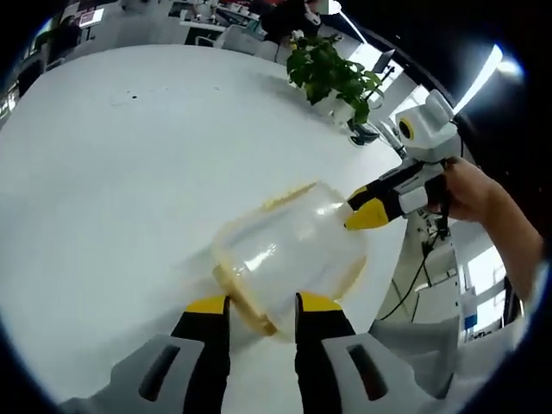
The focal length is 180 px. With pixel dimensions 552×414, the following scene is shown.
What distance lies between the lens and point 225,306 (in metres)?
0.09

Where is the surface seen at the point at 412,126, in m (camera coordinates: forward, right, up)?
(0.152, 0.168, 0.098)

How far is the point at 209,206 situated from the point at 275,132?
0.24 m

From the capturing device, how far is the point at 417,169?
18.3cm

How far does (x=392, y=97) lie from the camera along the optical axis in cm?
309.0

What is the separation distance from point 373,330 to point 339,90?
0.67m

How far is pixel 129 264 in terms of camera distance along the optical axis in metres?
0.13

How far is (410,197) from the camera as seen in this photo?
149 millimetres

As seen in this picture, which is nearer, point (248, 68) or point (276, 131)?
point (276, 131)

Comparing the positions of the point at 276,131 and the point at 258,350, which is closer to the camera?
the point at 258,350

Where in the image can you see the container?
[294,250]

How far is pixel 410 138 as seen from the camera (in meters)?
0.17

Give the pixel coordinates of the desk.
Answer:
(112,172)

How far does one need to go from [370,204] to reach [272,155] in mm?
194

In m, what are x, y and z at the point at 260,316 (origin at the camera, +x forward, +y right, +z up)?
(0.117, -0.008, -0.078)

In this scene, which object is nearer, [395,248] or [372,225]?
[372,225]

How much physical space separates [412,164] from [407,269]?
2587mm

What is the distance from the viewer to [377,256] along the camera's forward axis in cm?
32.8

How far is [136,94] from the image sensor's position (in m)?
0.24
